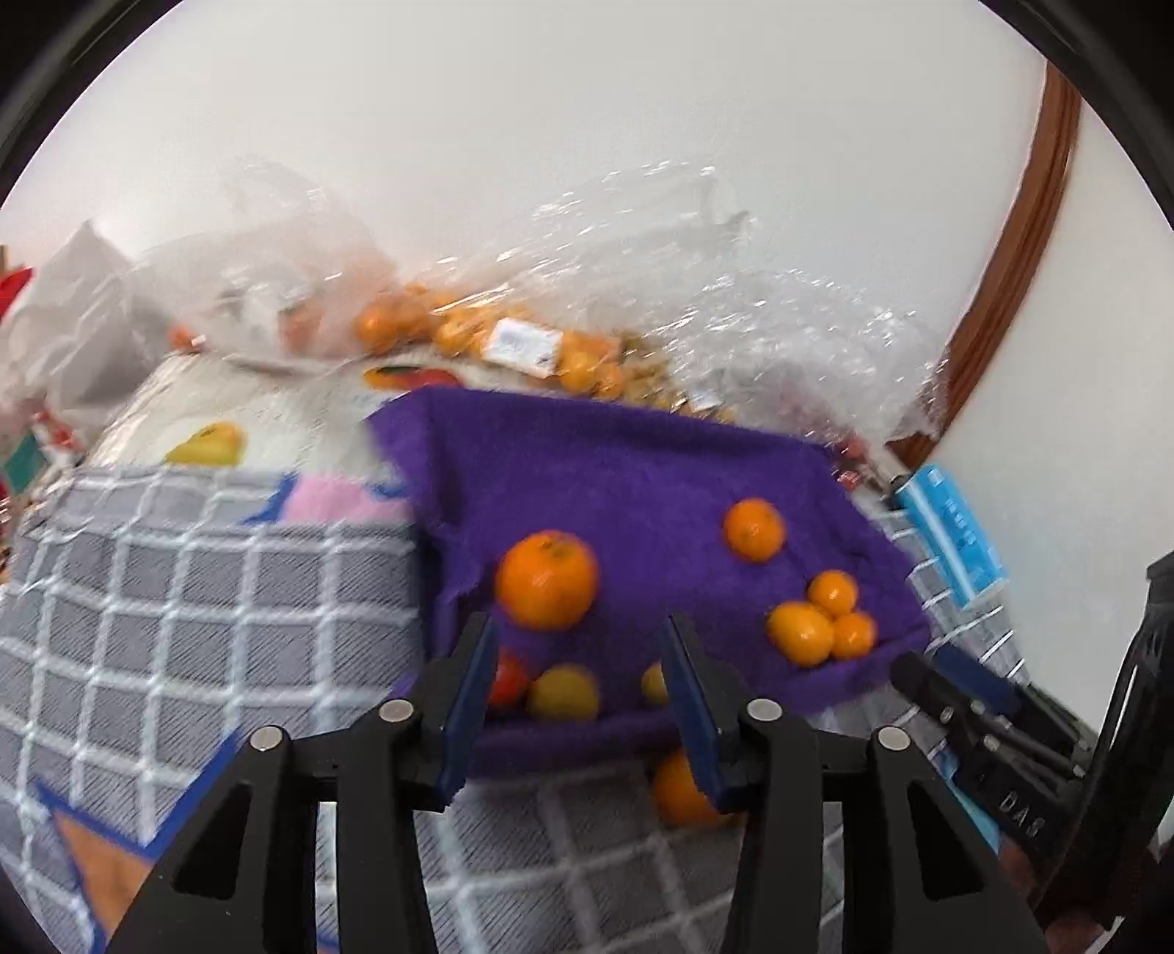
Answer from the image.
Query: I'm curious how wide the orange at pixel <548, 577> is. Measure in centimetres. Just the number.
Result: 4.4
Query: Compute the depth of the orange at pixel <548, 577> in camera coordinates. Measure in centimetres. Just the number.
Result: 18.3
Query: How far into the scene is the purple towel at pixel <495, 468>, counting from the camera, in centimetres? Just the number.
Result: 26.2
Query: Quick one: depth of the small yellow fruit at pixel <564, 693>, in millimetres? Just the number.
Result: 160
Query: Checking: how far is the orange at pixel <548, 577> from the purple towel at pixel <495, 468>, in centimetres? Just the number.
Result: 10.1
